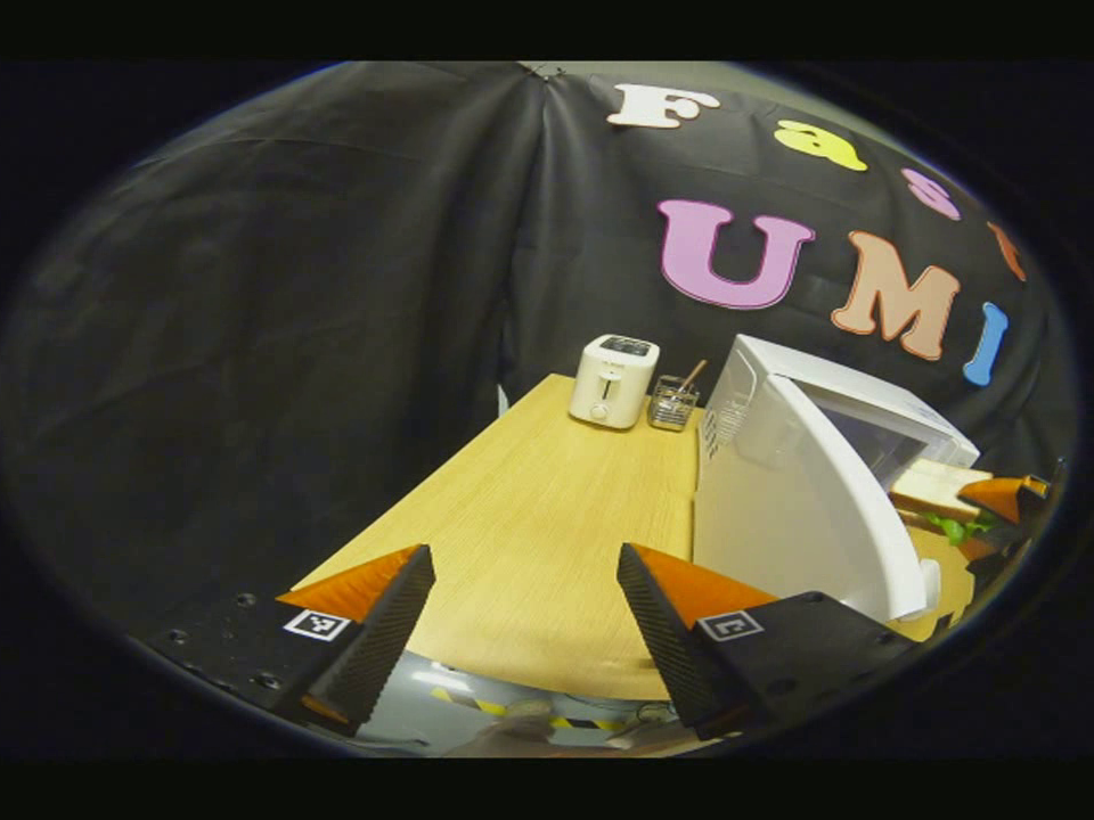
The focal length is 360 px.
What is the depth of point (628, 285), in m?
0.728
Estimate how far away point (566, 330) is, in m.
0.831
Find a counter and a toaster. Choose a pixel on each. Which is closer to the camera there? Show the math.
Counter: at (530, 513), depth ≈ 43.3 cm
Toaster: at (613, 380), depth ≈ 59.7 cm
Depths: 43.3 < 59.7
Closer: counter
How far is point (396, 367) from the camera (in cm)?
60.0
